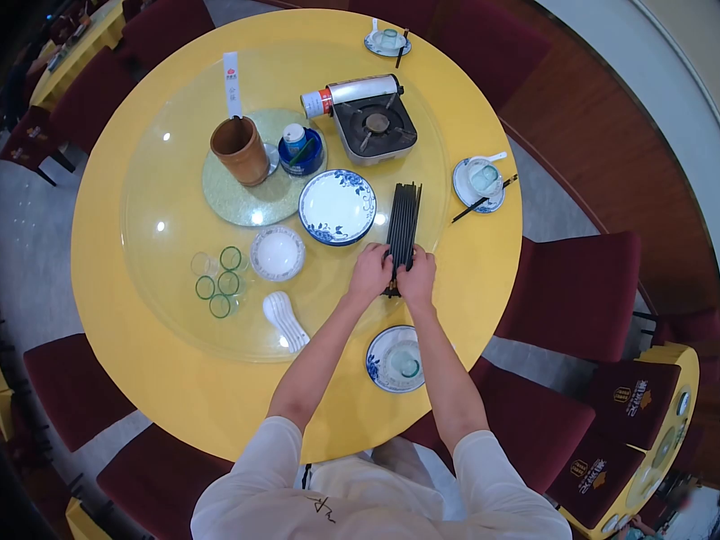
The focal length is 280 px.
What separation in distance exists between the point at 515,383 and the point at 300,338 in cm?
71.3

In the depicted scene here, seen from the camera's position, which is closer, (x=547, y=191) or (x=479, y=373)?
(x=479, y=373)

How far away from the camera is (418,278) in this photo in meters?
0.529

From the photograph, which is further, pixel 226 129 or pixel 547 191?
pixel 547 191

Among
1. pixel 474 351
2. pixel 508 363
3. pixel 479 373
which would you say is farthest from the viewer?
pixel 508 363

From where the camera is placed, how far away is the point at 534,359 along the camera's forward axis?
1436 millimetres

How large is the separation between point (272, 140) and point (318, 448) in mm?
790

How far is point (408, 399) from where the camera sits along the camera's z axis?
0.627 metres

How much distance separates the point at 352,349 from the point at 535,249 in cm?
82.7

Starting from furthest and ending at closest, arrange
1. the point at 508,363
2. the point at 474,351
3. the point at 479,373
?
the point at 508,363 → the point at 479,373 → the point at 474,351

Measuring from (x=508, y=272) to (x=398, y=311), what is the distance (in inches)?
12.27

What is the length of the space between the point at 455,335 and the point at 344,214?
0.387m

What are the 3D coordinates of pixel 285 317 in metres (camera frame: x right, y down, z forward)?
(-0.160, 0.101, 0.578)

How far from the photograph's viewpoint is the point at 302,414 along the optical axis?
37.8cm

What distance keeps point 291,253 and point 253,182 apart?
228 millimetres

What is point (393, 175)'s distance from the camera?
65.9 centimetres

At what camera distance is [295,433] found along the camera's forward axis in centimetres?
32.5

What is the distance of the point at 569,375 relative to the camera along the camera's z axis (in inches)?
54.36

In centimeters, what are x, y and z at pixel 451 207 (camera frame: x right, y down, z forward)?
(22.9, -15.8, 66.2)

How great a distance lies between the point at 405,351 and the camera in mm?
595

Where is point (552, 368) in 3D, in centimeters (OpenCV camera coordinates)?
(123.9, 65.6, 141.3)

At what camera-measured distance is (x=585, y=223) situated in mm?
1519

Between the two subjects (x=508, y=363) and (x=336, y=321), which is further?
(x=508, y=363)
